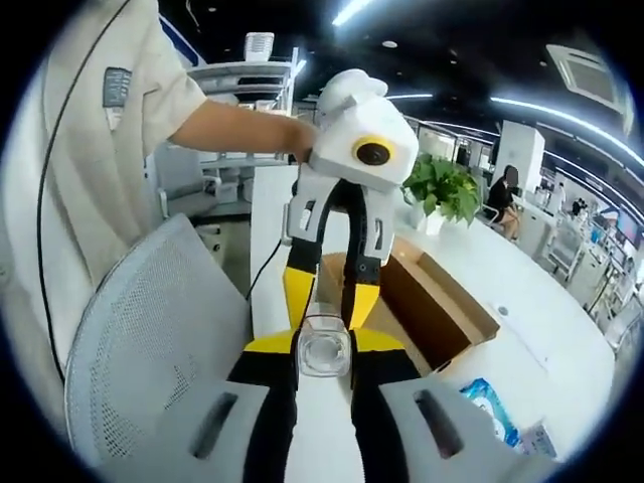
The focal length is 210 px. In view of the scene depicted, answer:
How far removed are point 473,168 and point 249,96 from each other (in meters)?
5.788

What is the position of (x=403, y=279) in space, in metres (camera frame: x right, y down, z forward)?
(0.163, 0.084, 0.403)

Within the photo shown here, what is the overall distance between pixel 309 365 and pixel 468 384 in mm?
362

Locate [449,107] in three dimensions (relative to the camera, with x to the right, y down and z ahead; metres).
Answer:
(3.549, -3.671, 4.323)

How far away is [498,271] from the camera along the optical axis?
22.00 inches

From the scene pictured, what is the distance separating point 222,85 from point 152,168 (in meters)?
2.093

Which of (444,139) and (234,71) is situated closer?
(234,71)

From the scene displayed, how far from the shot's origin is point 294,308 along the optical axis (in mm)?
139

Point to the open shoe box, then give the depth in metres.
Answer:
[423, 306], 0.345 metres

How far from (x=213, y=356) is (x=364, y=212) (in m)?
0.270

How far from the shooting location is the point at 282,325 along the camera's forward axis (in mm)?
363

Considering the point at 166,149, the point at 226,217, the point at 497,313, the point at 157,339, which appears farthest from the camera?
the point at 226,217

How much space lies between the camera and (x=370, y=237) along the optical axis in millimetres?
165

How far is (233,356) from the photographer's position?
274 mm

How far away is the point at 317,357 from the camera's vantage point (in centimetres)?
9.9

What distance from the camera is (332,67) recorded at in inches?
143.33

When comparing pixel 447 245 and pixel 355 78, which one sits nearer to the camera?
pixel 355 78

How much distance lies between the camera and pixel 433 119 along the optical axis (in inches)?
191.63
